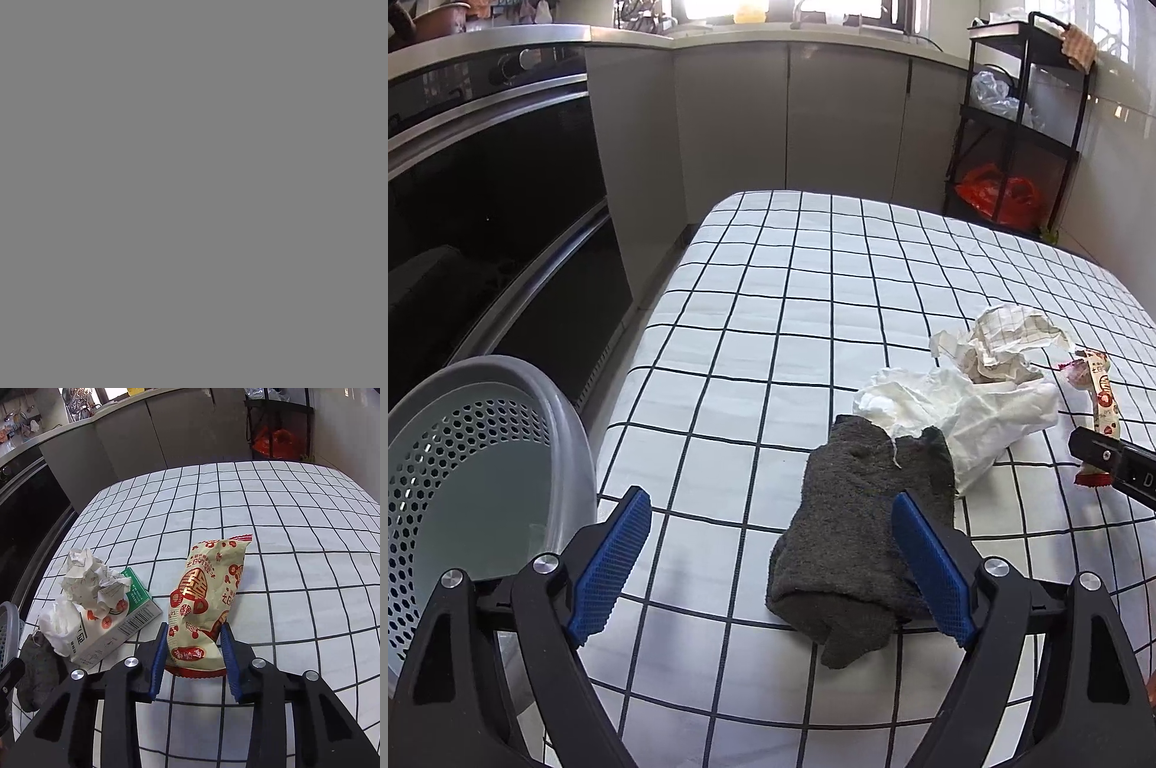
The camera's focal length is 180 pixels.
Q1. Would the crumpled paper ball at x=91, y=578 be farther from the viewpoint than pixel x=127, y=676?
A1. yes

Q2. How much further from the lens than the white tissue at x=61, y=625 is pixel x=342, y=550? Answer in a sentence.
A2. It's 5.9 cm deeper.

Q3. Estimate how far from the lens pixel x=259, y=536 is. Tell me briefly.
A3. Approximately 19.1 cm.

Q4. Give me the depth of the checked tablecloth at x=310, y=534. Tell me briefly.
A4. Roughly 17.7 cm from the viewpoint.

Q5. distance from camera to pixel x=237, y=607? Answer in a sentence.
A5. It's about 14.8 cm away.

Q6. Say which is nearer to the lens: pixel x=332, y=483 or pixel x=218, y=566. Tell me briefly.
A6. Pixel x=218, y=566, it seems.

